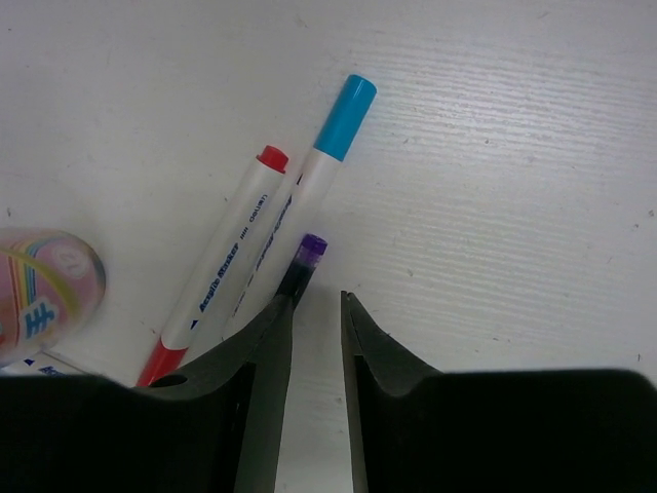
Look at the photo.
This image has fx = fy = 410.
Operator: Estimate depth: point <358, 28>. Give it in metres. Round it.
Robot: 0.15 metres
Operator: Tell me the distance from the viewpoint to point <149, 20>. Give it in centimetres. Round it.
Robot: 15 centimetres
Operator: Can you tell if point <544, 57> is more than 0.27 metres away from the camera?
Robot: nope
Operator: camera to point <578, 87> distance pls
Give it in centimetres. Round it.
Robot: 15 centimetres
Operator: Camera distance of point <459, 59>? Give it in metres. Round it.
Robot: 0.15 metres
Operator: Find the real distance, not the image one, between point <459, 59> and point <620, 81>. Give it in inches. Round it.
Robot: 2 inches
